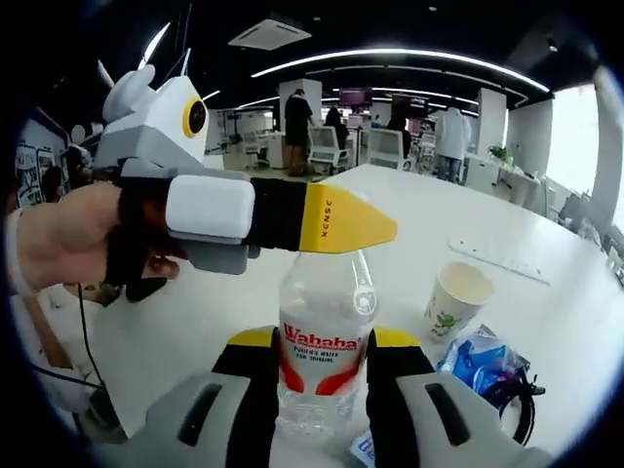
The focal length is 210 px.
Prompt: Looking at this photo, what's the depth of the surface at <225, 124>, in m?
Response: Roughly 4.336 metres.

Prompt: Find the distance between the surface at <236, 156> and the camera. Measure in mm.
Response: Its depth is about 4358 millimetres.

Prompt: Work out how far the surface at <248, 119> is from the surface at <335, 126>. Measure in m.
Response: That's roughly 3.419 metres.

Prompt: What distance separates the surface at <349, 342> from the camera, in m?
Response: Looks like 0.083 metres.

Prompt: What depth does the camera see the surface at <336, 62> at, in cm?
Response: Approximately 364.1 centimetres.

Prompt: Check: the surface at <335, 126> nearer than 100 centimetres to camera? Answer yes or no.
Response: No

